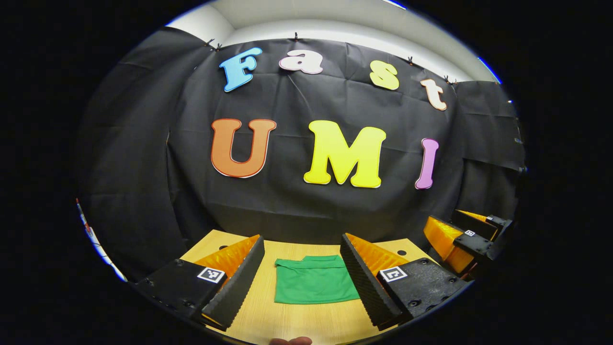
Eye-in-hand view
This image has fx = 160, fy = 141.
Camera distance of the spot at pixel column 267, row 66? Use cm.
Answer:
54.6 cm.
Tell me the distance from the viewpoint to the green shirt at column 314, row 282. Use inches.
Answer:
14.7 in.
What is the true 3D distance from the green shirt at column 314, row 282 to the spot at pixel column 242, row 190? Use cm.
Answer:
49.3 cm.
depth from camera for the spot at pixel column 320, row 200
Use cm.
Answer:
61.3 cm.
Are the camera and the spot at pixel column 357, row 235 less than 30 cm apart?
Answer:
Nope.
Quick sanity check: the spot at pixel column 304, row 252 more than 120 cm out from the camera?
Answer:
Nope.
